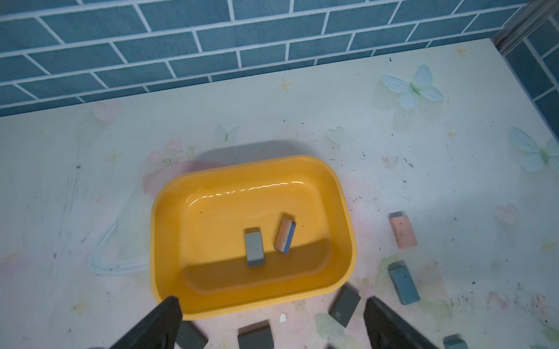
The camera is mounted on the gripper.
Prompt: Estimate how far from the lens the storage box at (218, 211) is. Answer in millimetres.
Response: approximately 300 mm

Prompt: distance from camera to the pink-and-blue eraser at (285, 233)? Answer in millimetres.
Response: approximately 279 mm

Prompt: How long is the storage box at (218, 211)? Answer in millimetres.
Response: approximately 241 mm

